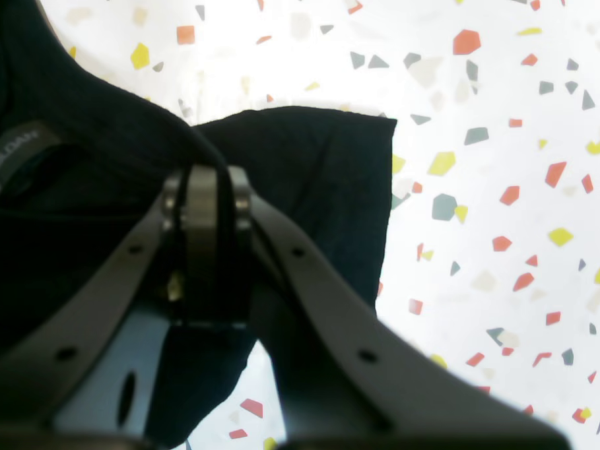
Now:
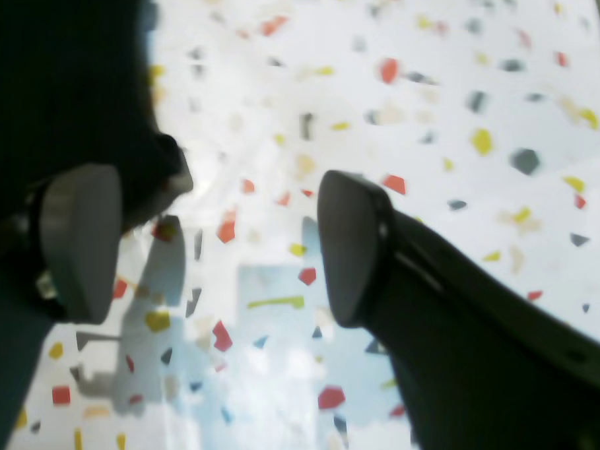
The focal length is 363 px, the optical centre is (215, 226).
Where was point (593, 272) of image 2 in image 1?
out of view
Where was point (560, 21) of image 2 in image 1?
out of view
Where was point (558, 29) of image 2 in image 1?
out of view
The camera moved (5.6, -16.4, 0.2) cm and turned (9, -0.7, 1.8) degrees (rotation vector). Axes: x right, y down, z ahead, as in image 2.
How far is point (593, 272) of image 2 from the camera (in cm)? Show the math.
Same point in image 1: out of view, so can't triangulate
Depth ≈ 18.8 cm
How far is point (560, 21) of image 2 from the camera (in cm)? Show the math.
Same point in image 1: out of view, so can't triangulate
Depth ≈ 20.4 cm
